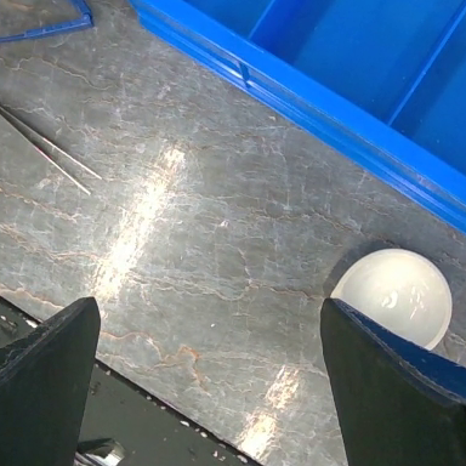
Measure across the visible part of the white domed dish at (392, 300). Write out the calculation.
Physical span ≈ 6.2 cm
Opposite edges: (353, 263), (450, 318)
Apparent span = √((450 - 353)² + (318 - 263)²) = 112 px
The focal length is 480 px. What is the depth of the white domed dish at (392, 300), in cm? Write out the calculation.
Depth = focal length · physical span / apparent span = 480 · 6.2 / 112 = 26.6 cm
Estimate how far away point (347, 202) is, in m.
0.295
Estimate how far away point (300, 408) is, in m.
0.305
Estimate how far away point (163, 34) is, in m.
0.295
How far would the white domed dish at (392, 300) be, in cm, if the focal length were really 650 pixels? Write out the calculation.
Depth = focal length · physical span / apparent span = 650 · 6.2 / 112 = 36.0 cm
